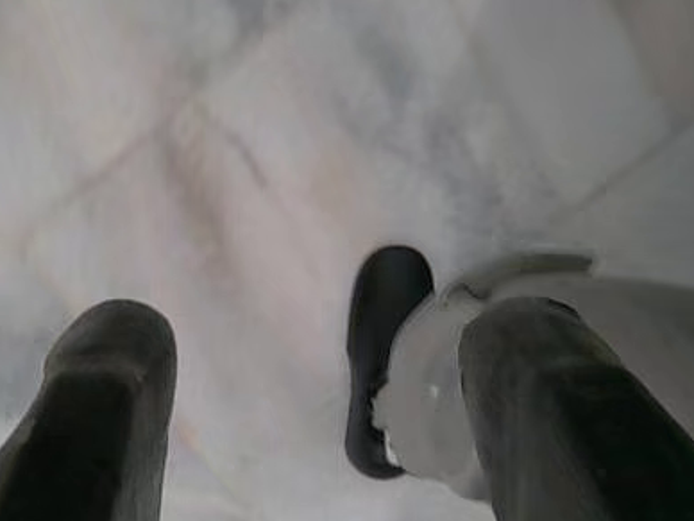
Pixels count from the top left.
The camera depth at pixel column 499, row 93 is 644 millimeters.
Looking through the camera, pixel column 548, row 330 is about 89 millimeters away.
Of the two, pixel column 433, row 242 and pixel column 129, row 316, the farther is pixel column 433, row 242.
The range from the camera to pixel column 671, row 135 is 657 millimeters.
